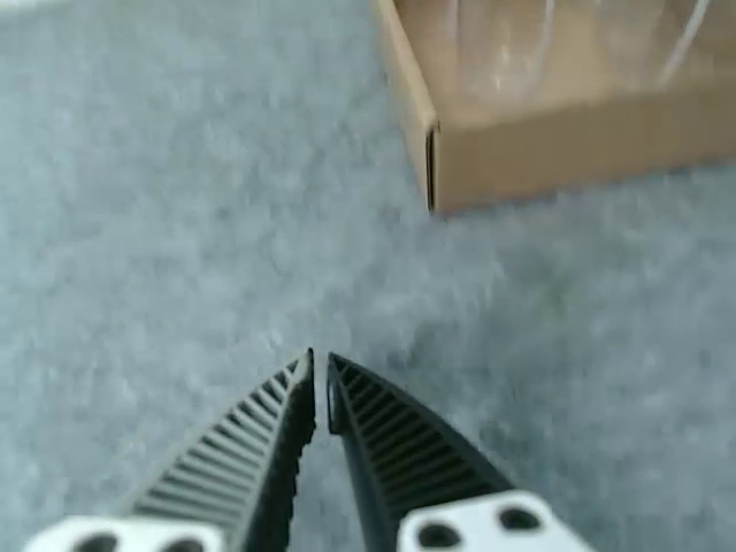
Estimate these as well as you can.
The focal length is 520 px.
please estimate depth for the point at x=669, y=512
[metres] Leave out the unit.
0.156
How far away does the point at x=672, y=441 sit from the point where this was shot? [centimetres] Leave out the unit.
16.4
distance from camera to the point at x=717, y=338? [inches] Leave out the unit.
6.9
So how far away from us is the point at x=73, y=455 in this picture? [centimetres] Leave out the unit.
18.6
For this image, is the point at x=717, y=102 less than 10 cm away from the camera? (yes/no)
no
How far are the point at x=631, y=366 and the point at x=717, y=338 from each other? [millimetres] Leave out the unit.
31
